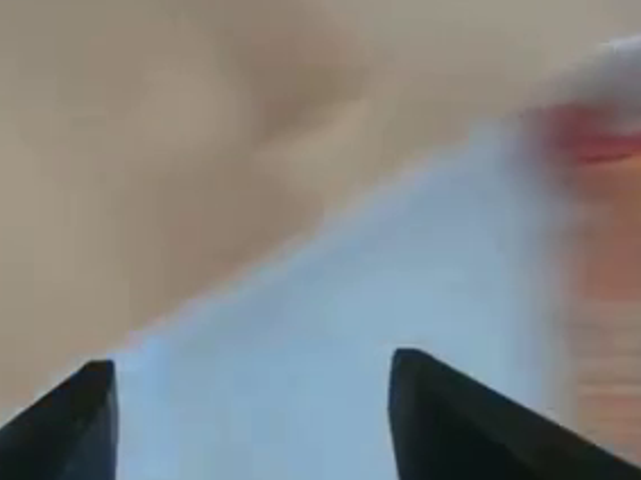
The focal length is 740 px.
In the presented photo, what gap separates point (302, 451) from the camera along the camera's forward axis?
271 millimetres

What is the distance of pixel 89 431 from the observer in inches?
3.02

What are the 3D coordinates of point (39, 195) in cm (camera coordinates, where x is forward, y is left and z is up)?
(26.8, 10.6, 1.7)

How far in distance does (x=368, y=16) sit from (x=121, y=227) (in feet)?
0.367

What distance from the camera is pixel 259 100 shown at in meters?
0.256

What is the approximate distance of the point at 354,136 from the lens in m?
0.254

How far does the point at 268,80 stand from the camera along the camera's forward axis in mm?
254

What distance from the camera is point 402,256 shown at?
0.257m

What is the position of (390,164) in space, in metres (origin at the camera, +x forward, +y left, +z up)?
(0.254, -0.022, 0.025)

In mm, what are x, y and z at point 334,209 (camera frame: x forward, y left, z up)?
(258, -4, 10)

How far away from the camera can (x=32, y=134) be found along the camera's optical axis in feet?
0.871

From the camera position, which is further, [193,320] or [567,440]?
[193,320]

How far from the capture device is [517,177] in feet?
0.820

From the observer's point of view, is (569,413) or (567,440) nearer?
(567,440)

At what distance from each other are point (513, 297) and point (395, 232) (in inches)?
1.69

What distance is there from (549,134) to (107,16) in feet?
0.499

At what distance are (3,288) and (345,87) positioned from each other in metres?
0.151

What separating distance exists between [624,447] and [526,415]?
0.191 m

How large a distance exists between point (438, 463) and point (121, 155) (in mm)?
200

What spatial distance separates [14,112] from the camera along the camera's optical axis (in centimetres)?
26.5
